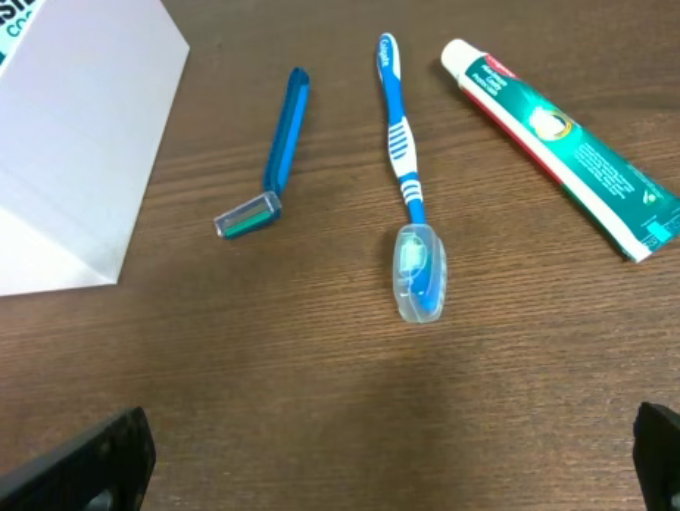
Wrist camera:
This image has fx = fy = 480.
1. Suppose the white cap near x=459, y=55 stays put and the toothpaste tube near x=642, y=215 is blown away from it. Would the toothpaste tube drift to the right in the photo?
yes
2. If a robot that mixes up left and right were told to grab the one on the right in this view, which of the white cap near x=459, y=55 or the toothpaste tube would it grab?
the white cap
3. Does a band rising from the image's bottom edge touch the toothpaste tube before it touches the white cap near x=459, y=55?
yes
